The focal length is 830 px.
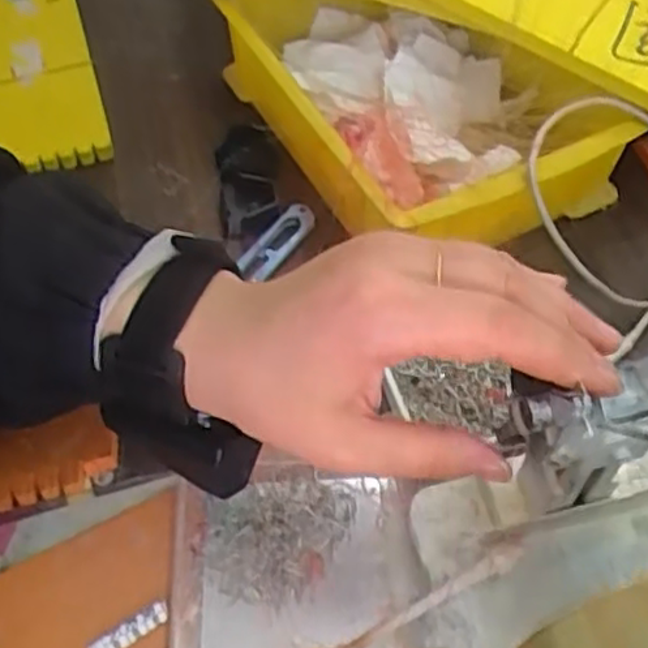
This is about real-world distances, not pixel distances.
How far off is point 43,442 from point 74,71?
11.09 inches

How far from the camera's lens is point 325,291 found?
0.281m

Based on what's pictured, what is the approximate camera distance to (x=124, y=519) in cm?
40.1

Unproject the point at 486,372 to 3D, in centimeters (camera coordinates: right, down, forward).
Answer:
(8.2, 2.4, 41.9)

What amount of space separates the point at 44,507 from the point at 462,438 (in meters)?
0.224

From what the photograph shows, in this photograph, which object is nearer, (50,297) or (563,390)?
(563,390)

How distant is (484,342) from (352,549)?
0.168 metres

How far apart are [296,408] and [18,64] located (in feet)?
1.309

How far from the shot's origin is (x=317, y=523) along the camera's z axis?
39.6 cm

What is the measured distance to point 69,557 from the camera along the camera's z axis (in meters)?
0.391

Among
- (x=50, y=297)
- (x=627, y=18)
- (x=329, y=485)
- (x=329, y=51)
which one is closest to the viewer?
(x=50, y=297)

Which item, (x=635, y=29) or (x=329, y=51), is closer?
(x=635, y=29)

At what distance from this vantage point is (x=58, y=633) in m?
0.371

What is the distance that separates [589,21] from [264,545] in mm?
345

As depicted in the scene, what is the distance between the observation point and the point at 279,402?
0.298 metres

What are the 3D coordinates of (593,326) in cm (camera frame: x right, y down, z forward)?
(9.7, 0.1, 29.9)

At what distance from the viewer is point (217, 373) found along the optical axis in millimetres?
311

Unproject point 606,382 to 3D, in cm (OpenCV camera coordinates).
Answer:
(9.3, 1.9, 27.4)

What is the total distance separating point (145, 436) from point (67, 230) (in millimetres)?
93

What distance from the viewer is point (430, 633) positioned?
13.71 inches

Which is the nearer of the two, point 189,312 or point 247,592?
point 189,312

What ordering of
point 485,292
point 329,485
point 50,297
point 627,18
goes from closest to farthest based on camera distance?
point 485,292 → point 50,297 → point 329,485 → point 627,18

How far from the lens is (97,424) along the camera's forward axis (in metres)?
0.411
